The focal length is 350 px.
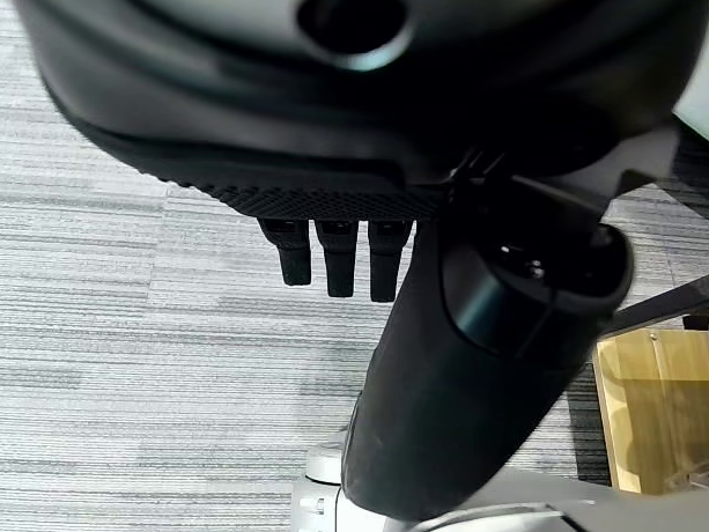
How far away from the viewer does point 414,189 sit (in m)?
0.062

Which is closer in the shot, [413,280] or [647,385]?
[413,280]

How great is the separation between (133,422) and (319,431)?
24.3cm

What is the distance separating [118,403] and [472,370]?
21.83 inches

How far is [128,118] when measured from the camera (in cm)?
5.3

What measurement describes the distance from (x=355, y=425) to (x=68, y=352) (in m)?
0.552

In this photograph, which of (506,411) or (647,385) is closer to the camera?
(506,411)

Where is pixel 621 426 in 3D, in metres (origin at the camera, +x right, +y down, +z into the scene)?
(0.349, 0.209, 0.429)

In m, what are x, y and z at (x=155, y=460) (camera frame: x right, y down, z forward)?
(-0.255, 0.251, 0.453)

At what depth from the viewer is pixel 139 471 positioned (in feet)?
1.476

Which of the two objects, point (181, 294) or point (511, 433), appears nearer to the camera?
point (511, 433)

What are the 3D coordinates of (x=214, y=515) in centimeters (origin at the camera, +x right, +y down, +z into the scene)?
(-17.6, 31.5, 43.8)

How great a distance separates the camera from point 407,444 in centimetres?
7.7

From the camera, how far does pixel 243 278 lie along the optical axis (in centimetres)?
52.8

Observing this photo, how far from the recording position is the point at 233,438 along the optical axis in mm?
462

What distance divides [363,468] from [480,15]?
3.89 inches

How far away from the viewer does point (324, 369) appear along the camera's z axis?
49.3 cm

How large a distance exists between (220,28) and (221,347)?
19.82 inches

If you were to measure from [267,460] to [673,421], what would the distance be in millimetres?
518

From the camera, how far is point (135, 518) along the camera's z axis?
0.435 meters

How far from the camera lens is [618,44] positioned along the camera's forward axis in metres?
0.040
